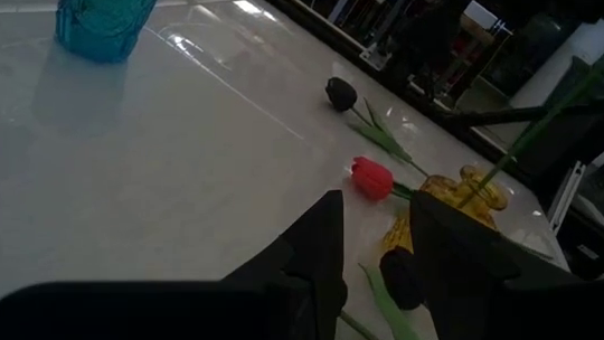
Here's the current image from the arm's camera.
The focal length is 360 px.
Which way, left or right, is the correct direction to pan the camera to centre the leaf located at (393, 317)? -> right
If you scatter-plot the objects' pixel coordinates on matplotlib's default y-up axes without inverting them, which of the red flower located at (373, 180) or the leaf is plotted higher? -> the leaf
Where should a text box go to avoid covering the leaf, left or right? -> left
